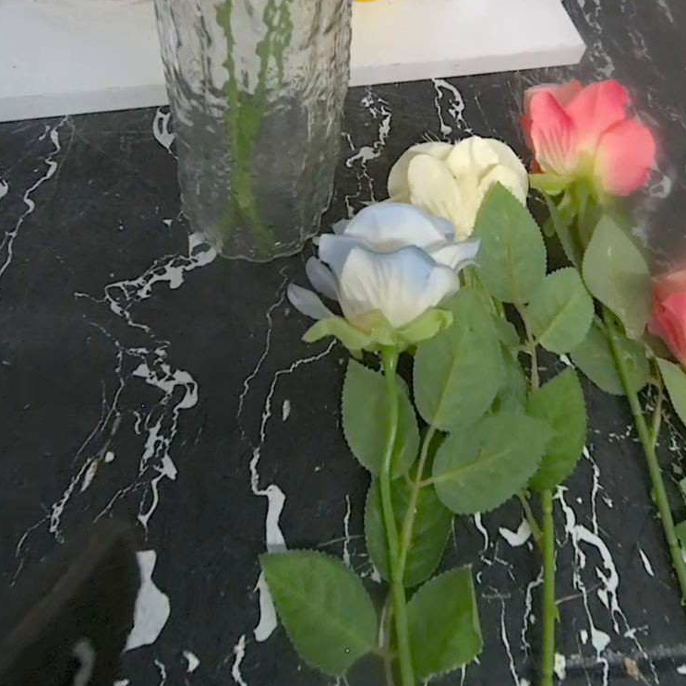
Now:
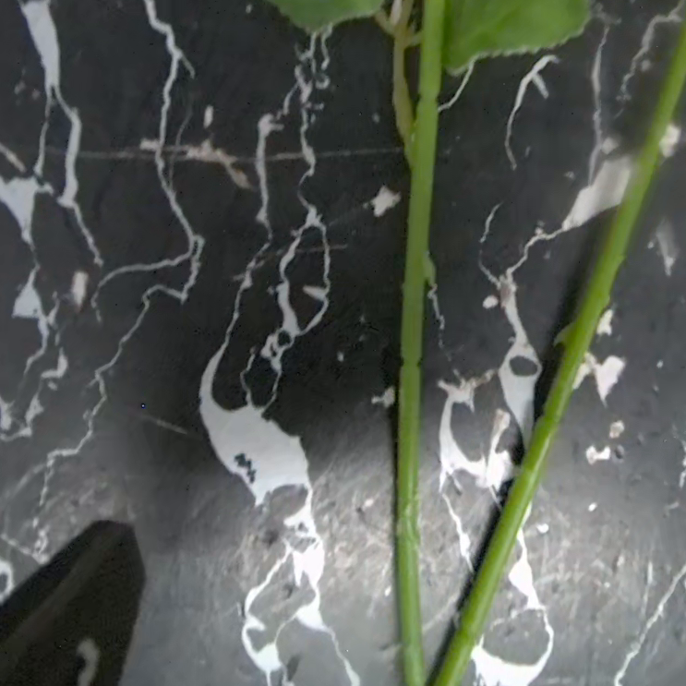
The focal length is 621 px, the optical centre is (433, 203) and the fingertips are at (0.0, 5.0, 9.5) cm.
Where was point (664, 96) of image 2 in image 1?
[545, 644]
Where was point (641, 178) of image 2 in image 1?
out of view
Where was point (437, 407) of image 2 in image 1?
out of view
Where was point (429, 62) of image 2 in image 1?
[406, 672]
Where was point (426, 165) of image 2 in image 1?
out of view
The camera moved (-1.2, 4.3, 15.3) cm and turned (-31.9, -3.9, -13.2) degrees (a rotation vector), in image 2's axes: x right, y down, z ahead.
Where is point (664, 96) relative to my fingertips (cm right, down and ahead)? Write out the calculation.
Match in image 1: (545, 644)
Lens distortion: small, but non-square pixels can throw off triangulation
Depth by eye ≈ 15.0 cm
Right of the camera ≈ 5.6 cm
Down from the camera ≈ -2.4 cm
Offset = (right, down, depth) − fingertips = (5.6, -2.4, 15.0) − (0.0, 5.0, 9.5) = (5.6, -7.4, 5.5) cm
Between the fingers? no
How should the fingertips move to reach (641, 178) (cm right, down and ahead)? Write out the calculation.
Match in image 1: out of view, so can't triangulate
Depth by eye ≈ 14.7 cm
Right of the camera = (x − centre x) × depth ÷ focal length = (641 − 433) × 14.7 ÷ 621 = 4.9 cm
Down from the camera = (y − centre y) × depth ÷ focal length = (178 − 203) × 14.7 ÷ 621 = -0.6 cm
Offset = (right, down, depth) − fingertips = (4.9, -0.6, 14.7) − (0.0, 5.0, 9.5) = (4.9, -5.6, 5.2) cm
Between the fingers? no
